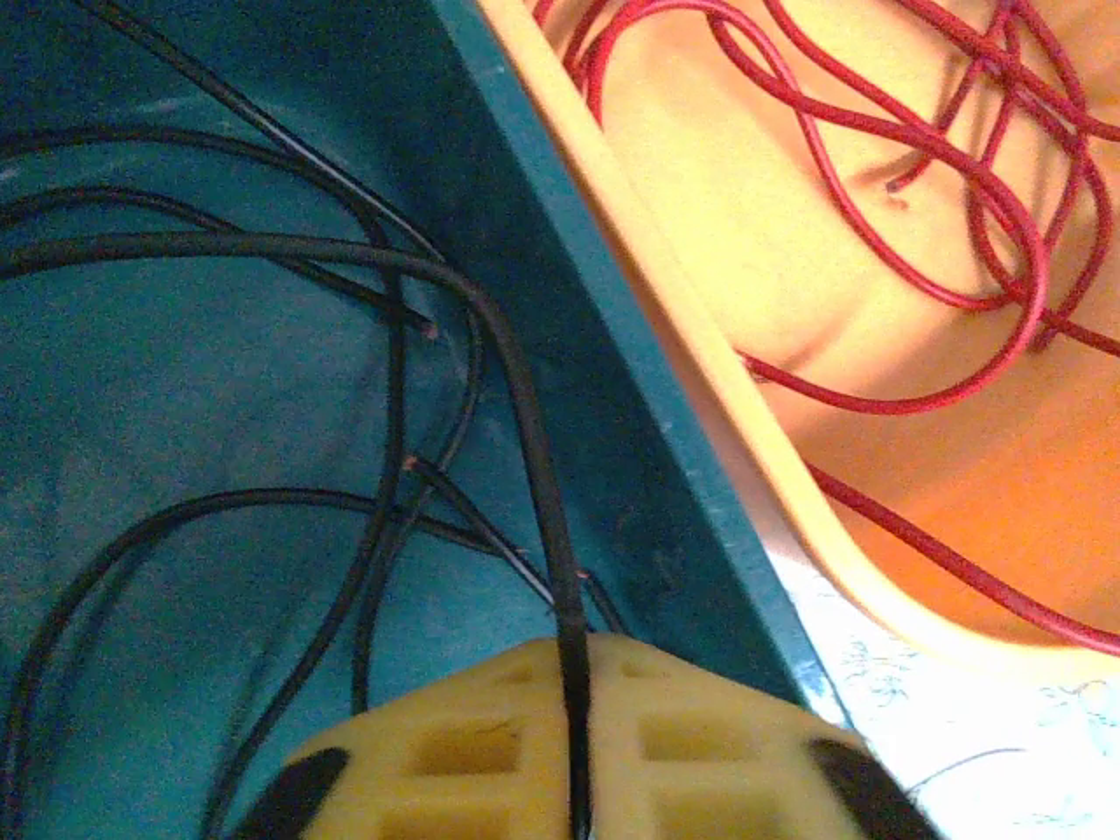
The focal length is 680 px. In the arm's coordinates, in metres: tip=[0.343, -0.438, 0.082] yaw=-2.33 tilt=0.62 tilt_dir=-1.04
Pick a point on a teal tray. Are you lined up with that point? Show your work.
Teal tray: at (613, 455)
Spot straight below the gripper: (528, 617)
Offset right in the picture ≈ 0.009 m
Offset up in the picture ≈ 0.031 m
Picture right, in the arm's axes = (cos(yaw), sin(yaw)) = (cos(-2.33), sin(-2.33)) = (-0.688, -0.725)
Picture up, in the arm's axes = (-sin(yaw), cos(yaw)) = (0.725, -0.688)
Move = offset right · picture right + offset up · picture up = 0.009 · (-0.688, -0.725) + 0.031 · (0.725, -0.688) = (0.016, -0.028) m
Target = tip + move = (0.343, -0.438) + (0.016, -0.028) = (0.359, -0.466) m
Length of the move = √(0.016² + (-0.028)²) = 0.032 m
Lined up (within 0.02 m)? 0.032 ≥ 0.02, so no
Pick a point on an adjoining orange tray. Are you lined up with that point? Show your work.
Adjoining orange tray: at (980, 455)
Spot straight below the gripper: (528, 617)
Offset right in the picture ≈ 0.111 m
Offset up in the picture ≈ 0.034 m
Picture right, in the arm's axes = (cos(yaw), sin(yaw)) = (cos(-2.33), sin(-2.33)) = (-0.688, -0.725)
Picture up, in the arm's axes = (-sin(yaw), cos(yaw)) = (0.725, -0.688)
Move = offset right · picture right + offset up · picture up = 0.111 · (-0.688, -0.725) + 0.034 · (0.725, -0.688) = (-0.052, -0.104) m
Target = tip + move = (0.343, -0.438) + (-0.052, -0.104) = (0.291, -0.542) m
Length of the move = √((-0.052)² + (-0.104)²) = 0.116 m
Lined up (within 0.02 m)? 0.116 ≥ 0.02, so no
